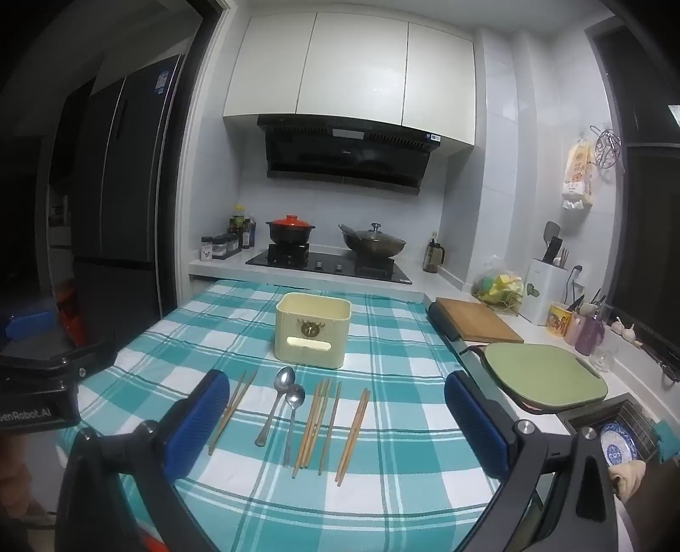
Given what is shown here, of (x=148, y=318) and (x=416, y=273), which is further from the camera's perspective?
(x=416, y=273)

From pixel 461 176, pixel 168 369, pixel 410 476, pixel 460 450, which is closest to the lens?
pixel 410 476

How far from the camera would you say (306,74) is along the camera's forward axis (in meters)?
0.919

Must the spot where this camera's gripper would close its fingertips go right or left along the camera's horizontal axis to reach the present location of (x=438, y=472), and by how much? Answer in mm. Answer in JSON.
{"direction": "right", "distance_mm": 158}

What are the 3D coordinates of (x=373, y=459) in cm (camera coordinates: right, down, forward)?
(5.8, 25.4, 34.1)

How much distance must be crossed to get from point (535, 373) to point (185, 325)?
91.6cm

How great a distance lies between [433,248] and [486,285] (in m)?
0.503

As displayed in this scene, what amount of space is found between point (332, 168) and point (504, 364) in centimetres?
123.8

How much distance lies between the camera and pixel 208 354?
545 millimetres

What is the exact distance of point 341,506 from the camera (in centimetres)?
25.6

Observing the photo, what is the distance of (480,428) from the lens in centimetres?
7.6

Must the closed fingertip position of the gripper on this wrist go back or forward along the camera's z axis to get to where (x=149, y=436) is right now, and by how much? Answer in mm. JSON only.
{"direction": "back", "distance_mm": 72}

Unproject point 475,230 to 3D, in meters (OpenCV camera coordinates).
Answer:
(0.630, -0.286, 1.035)

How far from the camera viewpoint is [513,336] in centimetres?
63.8

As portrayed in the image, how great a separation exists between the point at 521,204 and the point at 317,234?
3.744 feet

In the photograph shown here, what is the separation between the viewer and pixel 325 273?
1.119 meters

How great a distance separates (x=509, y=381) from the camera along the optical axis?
1.410 feet

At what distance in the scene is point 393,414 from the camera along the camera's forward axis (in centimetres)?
44.4

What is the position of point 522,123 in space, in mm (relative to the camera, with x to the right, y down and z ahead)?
(882, -806, 796)

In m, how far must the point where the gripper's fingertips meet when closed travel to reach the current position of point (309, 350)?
0.442

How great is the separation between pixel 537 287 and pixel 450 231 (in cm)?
62.0

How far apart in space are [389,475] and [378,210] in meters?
1.414

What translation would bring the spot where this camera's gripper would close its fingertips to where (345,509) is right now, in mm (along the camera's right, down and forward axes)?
(11, 241, 122)

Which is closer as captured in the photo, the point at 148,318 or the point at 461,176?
the point at 148,318

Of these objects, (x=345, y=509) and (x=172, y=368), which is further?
(x=172, y=368)

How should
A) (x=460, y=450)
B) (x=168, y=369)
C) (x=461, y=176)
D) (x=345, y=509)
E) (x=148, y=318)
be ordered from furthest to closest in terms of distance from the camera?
(x=461, y=176), (x=148, y=318), (x=168, y=369), (x=460, y=450), (x=345, y=509)

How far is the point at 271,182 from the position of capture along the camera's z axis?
1452 mm
